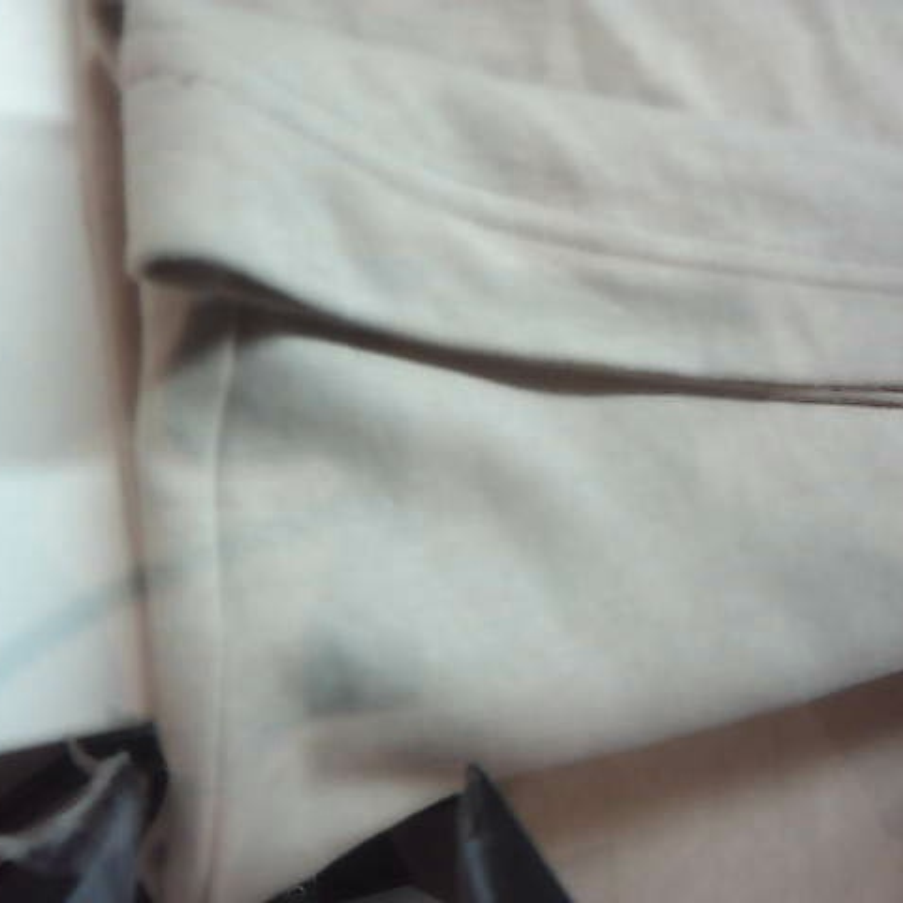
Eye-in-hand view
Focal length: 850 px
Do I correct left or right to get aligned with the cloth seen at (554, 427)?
right

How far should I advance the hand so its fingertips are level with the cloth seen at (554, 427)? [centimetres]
6.5 centimeters

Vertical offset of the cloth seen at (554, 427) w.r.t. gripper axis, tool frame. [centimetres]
1.2 centimeters up

